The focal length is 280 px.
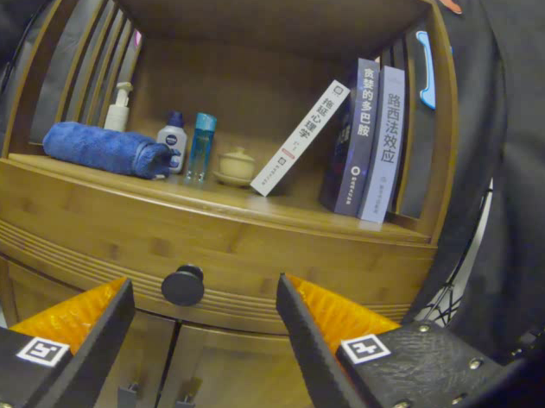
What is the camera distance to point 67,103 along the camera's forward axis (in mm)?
320

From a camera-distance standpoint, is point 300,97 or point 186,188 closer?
point 186,188

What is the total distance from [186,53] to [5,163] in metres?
0.504

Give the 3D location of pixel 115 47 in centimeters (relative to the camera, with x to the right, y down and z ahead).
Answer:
(-28.7, -34.6, 39.8)

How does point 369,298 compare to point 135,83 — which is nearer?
point 369,298

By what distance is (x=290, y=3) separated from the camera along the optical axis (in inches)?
14.04

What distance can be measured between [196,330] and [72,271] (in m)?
0.149

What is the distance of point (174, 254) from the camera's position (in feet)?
0.822

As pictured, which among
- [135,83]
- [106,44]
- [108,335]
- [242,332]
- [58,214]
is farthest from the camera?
[135,83]

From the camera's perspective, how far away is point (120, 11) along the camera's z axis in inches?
14.44

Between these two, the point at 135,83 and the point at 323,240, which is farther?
the point at 135,83

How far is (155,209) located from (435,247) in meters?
0.311

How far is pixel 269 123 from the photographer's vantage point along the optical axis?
59.6 centimetres

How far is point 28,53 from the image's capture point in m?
0.420

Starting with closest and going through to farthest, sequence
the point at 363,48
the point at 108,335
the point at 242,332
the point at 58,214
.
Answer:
the point at 108,335
the point at 58,214
the point at 242,332
the point at 363,48

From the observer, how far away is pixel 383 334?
8.7 cm

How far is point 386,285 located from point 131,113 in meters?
0.618

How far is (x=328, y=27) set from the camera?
1.386 feet

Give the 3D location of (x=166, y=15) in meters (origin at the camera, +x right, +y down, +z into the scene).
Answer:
(-0.191, -0.436, 0.415)

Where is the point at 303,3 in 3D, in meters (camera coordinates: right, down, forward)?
(0.076, -0.370, 0.353)

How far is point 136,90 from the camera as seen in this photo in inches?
21.34

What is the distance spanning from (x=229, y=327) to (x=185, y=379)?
0.119m

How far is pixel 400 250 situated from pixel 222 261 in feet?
0.613
